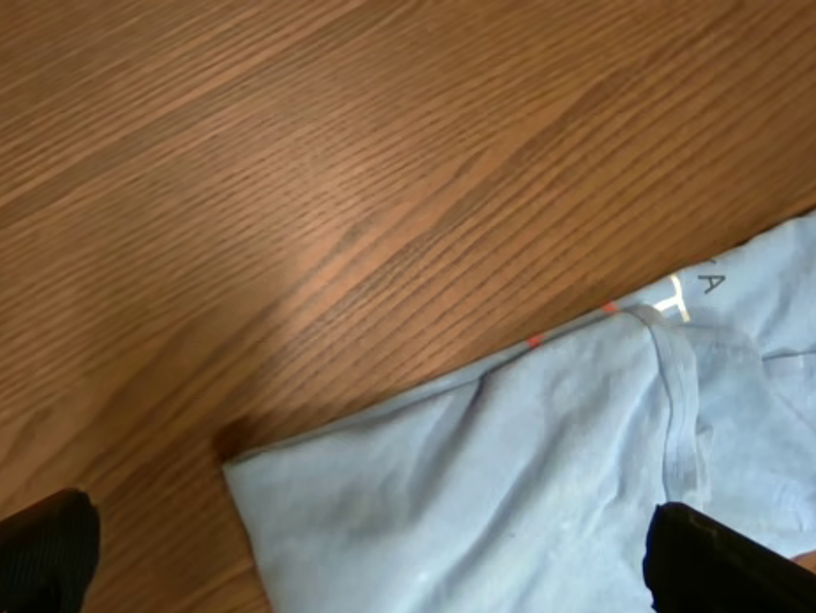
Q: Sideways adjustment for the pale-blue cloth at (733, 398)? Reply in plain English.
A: The sideways correction needed to align the end effector with the pale-blue cloth at (733, 398) is 19.7 centimeters to the right.
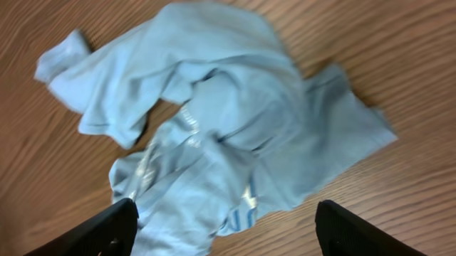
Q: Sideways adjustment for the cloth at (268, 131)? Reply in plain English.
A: The sideways correction needed to align the end effector with the cloth at (268, 131) is 4.2 centimeters to the right.
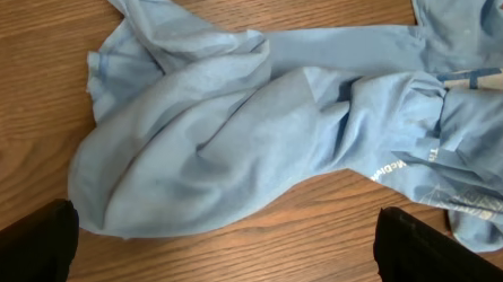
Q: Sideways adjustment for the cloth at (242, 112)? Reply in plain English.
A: The sideways correction needed to align the end effector with the cloth at (242, 112) is 1.1 centimeters to the right.
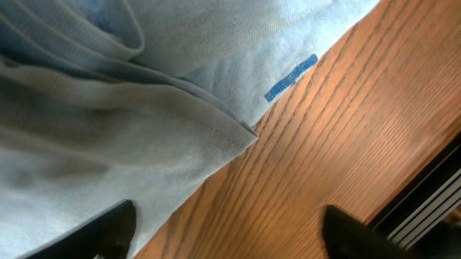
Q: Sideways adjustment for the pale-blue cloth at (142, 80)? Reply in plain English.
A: The sideways correction needed to align the end effector with the pale-blue cloth at (142, 80) is 3.5 centimeters to the left.
